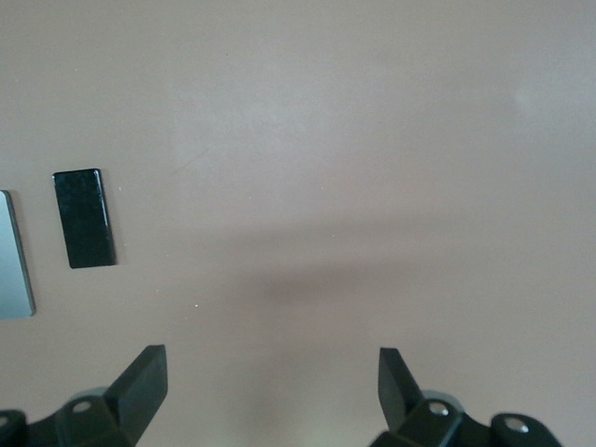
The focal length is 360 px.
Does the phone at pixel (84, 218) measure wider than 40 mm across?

yes

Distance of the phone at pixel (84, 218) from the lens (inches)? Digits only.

22.6

